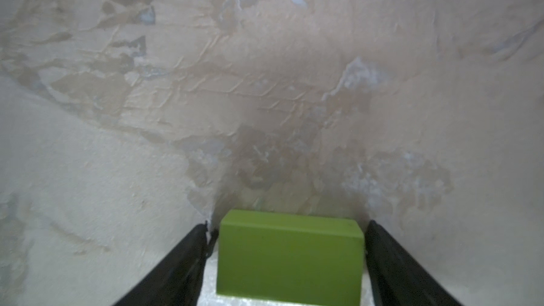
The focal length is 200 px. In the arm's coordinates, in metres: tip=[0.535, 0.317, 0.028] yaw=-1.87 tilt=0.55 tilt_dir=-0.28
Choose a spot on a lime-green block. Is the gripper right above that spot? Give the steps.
Lime-green block: pixel (293, 258)
Where the gripper would land: (288, 242)
Gap right in the image ~ 0.002 m
Gap up in the image ~ 0.000 m
Image right, in the arm's axes = (cos(yaw), sin(yaw)) = (cos(-1.87), sin(-1.87)) = (-0.295, -0.956)
Image up, in the arm's axes = (-sin(yaw), cos(yaw)) = (0.956, -0.295)
Move = gap right * image right + gap up * image up = 0.002 * (-0.295, -0.956) + 0.000 * (0.956, -0.295) = (-0.001, -0.002) m
Goal = tip + move = (0.535, 0.317) + (-0.001, -0.002) = (0.534, 0.315) m
Length of the move = sqrt((-0.001)**2 + (-0.002)**2) = 0.002 m
Lined up (within 0.02 m)? 0.002 < 0.02, so yes
